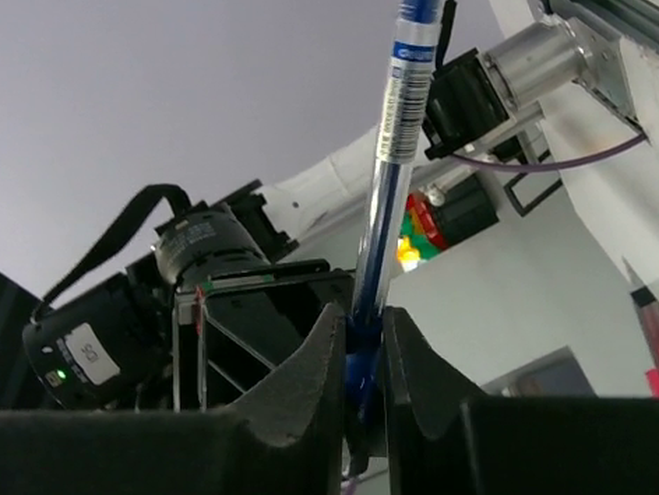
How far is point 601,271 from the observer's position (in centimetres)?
250.1

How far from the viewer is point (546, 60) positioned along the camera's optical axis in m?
0.476

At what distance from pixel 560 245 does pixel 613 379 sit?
0.666m

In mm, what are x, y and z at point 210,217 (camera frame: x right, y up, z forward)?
(-66, 17, 310)

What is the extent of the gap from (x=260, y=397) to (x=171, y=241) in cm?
23.0

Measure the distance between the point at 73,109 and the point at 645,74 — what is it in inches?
27.95

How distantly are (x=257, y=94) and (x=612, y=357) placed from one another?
220.2 centimetres

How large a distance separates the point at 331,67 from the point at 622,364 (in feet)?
7.112

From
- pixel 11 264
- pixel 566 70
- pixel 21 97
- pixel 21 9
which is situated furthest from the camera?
pixel 11 264

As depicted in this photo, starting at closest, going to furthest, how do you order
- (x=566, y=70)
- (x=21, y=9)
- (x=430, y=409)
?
(x=430, y=409) → (x=566, y=70) → (x=21, y=9)

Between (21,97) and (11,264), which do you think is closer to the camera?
(21,97)

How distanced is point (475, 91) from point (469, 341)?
7.589ft

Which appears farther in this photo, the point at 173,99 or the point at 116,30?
the point at 173,99

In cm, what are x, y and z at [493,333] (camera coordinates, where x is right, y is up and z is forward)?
(79.2, -41.3, 261.1)

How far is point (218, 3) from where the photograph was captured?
0.705 metres

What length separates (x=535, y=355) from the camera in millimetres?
2509

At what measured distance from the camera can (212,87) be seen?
2.559ft

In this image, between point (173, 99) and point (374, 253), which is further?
point (173, 99)

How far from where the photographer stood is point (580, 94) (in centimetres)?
58.4

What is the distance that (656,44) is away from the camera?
0.355 m

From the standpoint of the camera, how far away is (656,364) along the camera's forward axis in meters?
0.904

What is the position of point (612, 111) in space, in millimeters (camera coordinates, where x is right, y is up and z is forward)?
(276, 133, 510)

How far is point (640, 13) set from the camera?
0.358m
